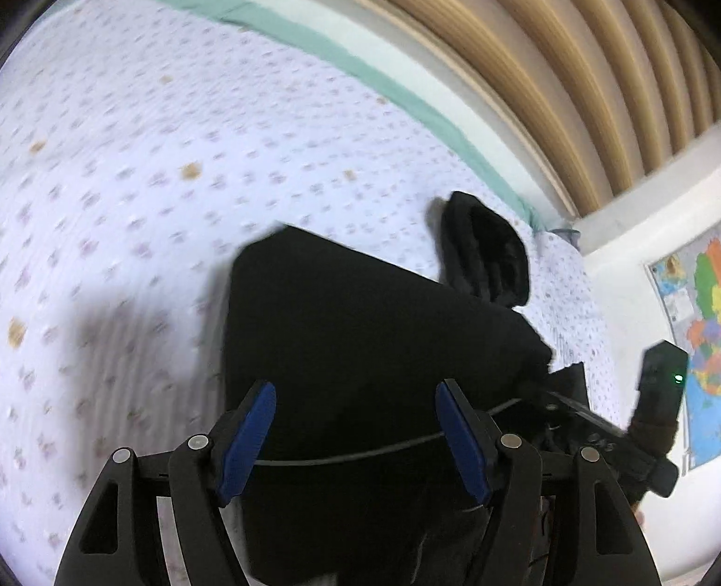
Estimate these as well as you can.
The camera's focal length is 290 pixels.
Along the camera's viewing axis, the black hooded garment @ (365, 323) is 175 millimeters out.
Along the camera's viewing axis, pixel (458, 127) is 746 millimeters out.
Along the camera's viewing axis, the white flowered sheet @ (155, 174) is 207 millimeters out.
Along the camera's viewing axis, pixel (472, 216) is 507 millimeters out.
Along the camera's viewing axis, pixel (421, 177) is 558 millimeters out.
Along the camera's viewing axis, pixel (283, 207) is 297 millimeters out.
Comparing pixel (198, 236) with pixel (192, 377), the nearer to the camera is pixel (192, 377).
